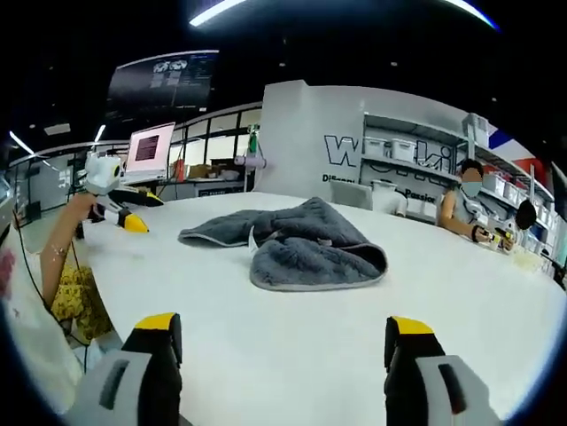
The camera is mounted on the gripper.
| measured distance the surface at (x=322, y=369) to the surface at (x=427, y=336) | 10 centimetres. |
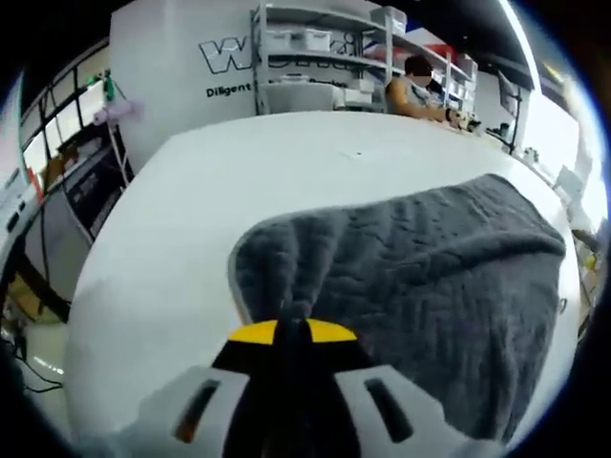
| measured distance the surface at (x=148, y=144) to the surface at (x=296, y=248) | 248 centimetres. |
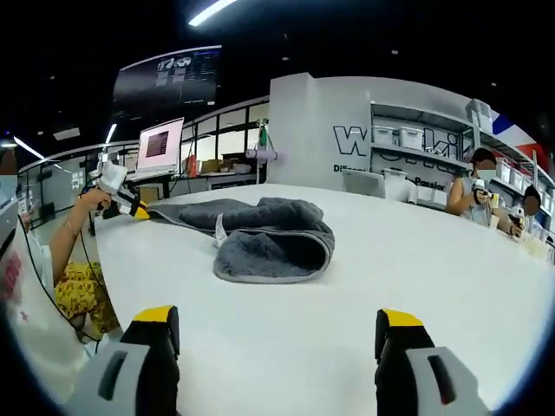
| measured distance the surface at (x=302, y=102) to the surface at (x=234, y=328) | 305 centimetres. |
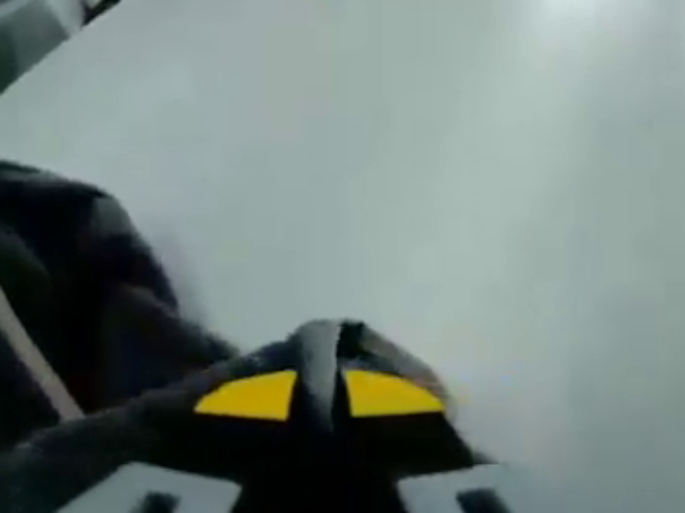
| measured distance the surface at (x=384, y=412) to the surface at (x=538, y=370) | 8 centimetres. |
